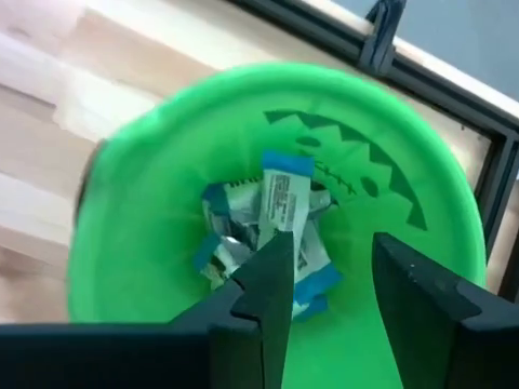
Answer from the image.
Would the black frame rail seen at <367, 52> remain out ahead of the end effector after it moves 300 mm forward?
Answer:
no
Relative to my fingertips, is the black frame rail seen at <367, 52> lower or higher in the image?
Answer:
In the image, the black frame rail seen at <367, 52> appears higher than the fingertips.
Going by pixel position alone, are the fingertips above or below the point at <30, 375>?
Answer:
The fingertips appear above the point at <30, 375> in the image.
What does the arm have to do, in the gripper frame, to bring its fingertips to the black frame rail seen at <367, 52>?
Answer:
It's 0.033 m to the right, 0.062 m up and 0.191 m forward.
